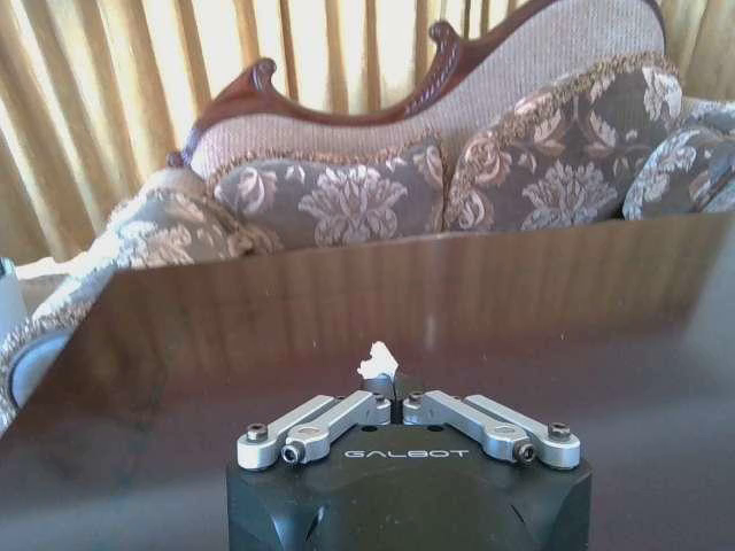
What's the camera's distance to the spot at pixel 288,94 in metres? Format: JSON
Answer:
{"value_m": 1.89}
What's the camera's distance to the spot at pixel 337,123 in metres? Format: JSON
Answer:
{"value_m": 1.46}
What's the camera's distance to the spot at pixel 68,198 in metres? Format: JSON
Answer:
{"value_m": 1.92}
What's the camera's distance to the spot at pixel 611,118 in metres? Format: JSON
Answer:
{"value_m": 1.30}
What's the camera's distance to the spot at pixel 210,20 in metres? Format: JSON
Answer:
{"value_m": 1.72}
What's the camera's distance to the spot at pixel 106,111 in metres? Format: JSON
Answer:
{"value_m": 1.81}
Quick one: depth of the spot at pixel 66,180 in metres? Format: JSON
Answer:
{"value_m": 1.89}
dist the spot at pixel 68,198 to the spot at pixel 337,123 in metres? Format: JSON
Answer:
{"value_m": 1.28}
